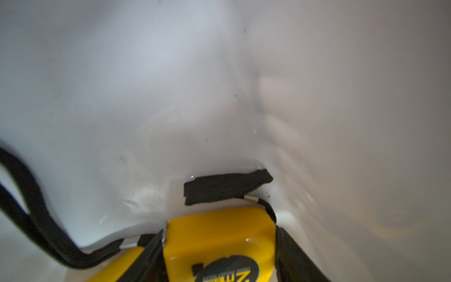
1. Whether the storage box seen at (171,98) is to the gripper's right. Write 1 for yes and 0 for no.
0
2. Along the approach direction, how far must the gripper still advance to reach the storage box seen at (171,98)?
That'd be 0.8 cm.
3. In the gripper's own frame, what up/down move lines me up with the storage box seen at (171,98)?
For the arm to point straight at the storage box seen at (171,98), its up/down shift in the tool frame is 7.5 cm up.
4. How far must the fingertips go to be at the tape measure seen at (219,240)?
The tape measure seen at (219,240) is 1.8 cm away.
